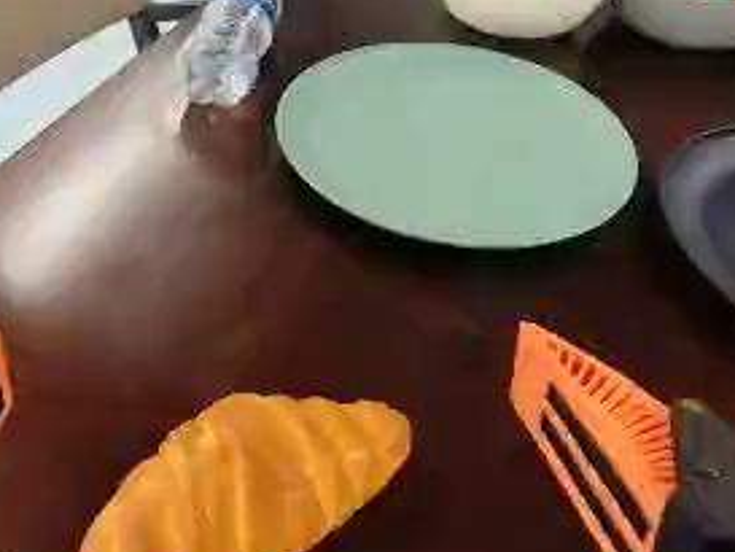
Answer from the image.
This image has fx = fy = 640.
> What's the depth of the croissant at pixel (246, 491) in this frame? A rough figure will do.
10 inches
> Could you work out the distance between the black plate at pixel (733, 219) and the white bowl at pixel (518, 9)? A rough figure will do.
10 inches
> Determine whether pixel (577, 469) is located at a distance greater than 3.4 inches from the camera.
yes
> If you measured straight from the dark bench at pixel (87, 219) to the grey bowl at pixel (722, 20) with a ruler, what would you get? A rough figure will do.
22 inches
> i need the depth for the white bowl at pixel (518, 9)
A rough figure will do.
23 inches
